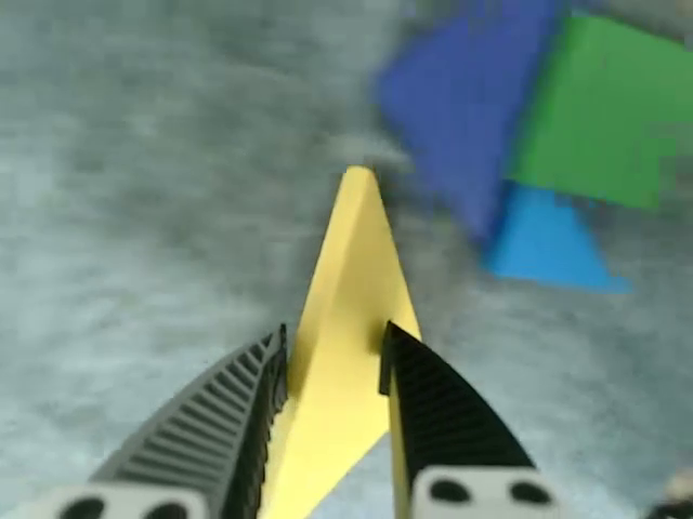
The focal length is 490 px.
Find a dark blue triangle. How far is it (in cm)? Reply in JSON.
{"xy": [466, 120], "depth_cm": 11.2}
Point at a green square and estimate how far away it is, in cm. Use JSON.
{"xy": [606, 108], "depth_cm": 11.0}
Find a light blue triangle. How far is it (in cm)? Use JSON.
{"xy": [547, 243], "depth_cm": 13.0}
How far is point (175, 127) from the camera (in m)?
0.11
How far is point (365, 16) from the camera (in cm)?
10.3
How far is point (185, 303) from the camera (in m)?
0.12
